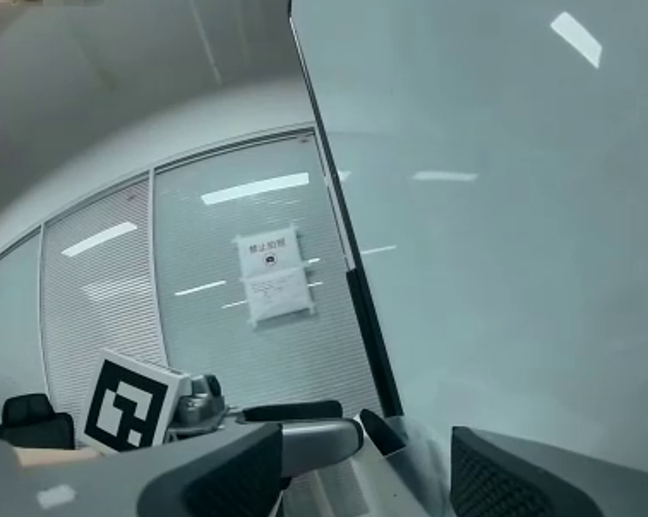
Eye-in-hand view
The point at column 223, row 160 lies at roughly 5.0 feet from the camera.
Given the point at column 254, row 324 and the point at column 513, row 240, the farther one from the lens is the point at column 254, row 324.
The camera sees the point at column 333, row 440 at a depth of 0.4 feet.
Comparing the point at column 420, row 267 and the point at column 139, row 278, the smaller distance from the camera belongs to the point at column 420, row 267.
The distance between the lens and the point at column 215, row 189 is 4.8 feet.
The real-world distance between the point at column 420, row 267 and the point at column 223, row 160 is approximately 5.3 feet.
